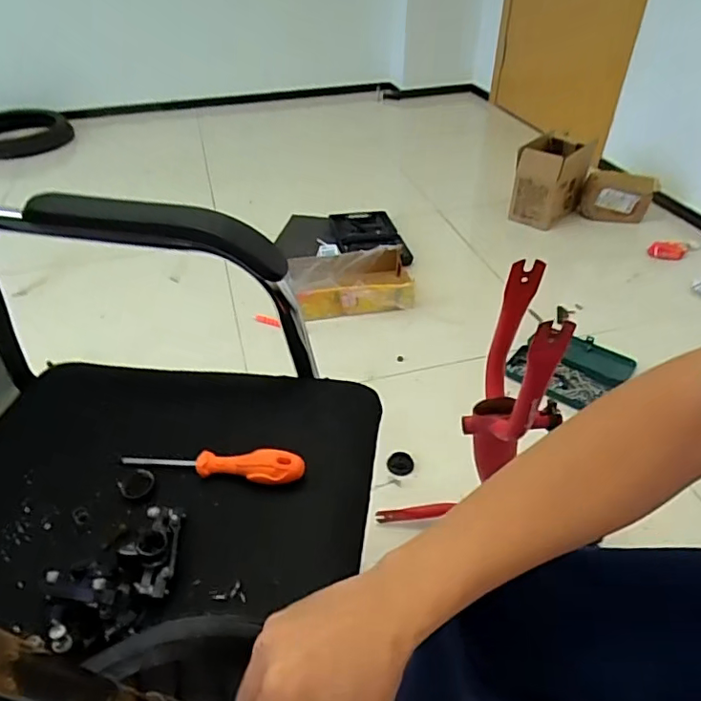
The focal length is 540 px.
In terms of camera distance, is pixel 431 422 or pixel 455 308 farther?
pixel 455 308

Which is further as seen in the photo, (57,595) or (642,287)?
(642,287)

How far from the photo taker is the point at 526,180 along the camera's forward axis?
1804 millimetres

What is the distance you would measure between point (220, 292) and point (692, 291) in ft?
4.46

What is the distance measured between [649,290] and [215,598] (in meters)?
1.49

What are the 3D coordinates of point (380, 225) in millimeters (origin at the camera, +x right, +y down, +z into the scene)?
(100, -413, 1777)

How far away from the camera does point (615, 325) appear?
4.687 feet

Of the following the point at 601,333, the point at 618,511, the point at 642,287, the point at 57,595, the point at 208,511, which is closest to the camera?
the point at 618,511

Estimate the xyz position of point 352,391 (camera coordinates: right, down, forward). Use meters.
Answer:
(0.003, 0.048, 0.633)

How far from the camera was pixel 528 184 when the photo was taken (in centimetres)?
180.6

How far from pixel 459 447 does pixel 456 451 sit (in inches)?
0.51

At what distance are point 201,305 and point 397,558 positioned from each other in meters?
1.44

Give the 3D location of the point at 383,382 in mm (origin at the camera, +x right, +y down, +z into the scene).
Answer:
(79, 77, 1289)

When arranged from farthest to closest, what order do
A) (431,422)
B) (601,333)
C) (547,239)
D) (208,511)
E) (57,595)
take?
1. (547,239)
2. (601,333)
3. (431,422)
4. (208,511)
5. (57,595)

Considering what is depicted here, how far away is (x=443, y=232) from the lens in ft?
5.67

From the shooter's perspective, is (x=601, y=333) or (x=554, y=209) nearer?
(x=601, y=333)

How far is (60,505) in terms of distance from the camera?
51.6 centimetres

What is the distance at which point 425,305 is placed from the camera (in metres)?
1.53

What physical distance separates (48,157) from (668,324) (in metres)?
2.49

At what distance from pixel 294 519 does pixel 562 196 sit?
1.66 metres

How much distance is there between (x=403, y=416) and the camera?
1.26m

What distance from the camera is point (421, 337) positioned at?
4.754 ft

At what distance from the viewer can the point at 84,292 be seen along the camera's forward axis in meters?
1.57
